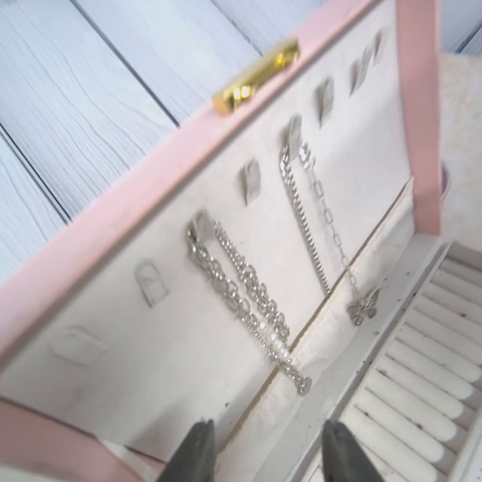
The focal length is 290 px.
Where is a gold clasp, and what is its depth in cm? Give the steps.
Pixel: (280, 57)
Edge pixels: (215, 109), (298, 43)
Span in pixels = √((298 − 215)² + (109 − 43)²) = 106 px
Actual span ≈ 3.1 cm
Depth = focal length × actual span ÷ span in pixels = 290 × 3.1 ÷ 106 = 8.5 cm
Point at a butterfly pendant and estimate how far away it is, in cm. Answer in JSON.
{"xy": [361, 308], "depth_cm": 20.0}
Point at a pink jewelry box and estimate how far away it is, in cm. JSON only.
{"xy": [4, 357], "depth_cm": 7.4}
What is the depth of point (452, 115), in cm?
41.4
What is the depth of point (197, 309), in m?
0.11
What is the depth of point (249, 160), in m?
0.10
